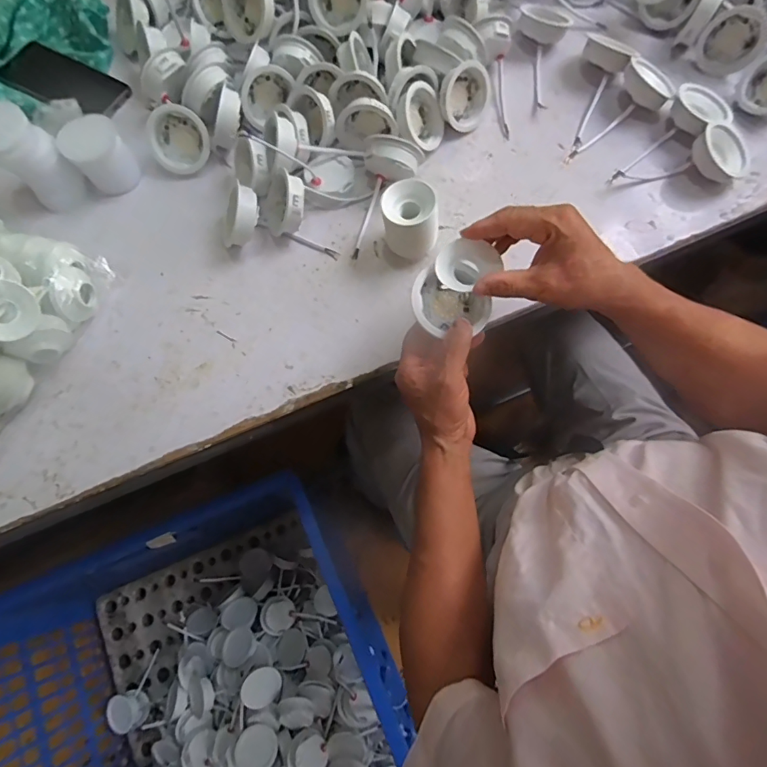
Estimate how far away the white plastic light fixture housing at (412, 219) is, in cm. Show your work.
Endpoints: (410, 178), (410, 261)
True size ≈ 9.2 cm
Size in pixels = 261 - 178 = 83 px
Focal length ≈ 460 px
Distance from the camera = focal length × true size / size in pixels = 460 × 9.2 / 83 = 51.0 cm
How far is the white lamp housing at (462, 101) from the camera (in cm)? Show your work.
Endpoints: (464, 60), (464, 133)
True size ≈ 9.1 cm
Size in pixels = 133 - 60 = 73 px
Distance from the camera = focal length × true size / size in pixels = 460 × 9.1 / 73 = 57.3 cm
